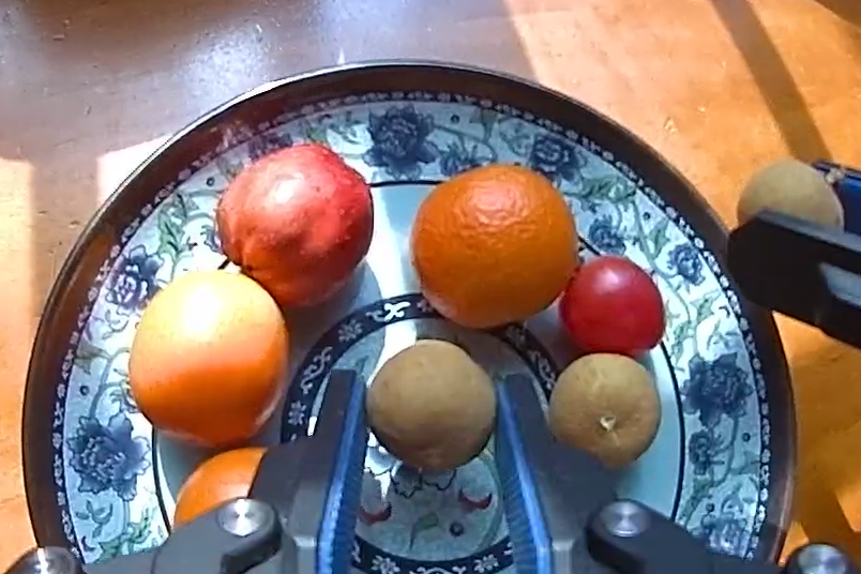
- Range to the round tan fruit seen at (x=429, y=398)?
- 110 mm
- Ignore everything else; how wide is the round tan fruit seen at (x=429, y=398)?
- 23 mm
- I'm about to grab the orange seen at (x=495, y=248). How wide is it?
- 35 mm
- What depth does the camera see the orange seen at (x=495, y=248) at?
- 130 mm
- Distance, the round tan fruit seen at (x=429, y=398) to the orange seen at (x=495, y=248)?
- 35 mm
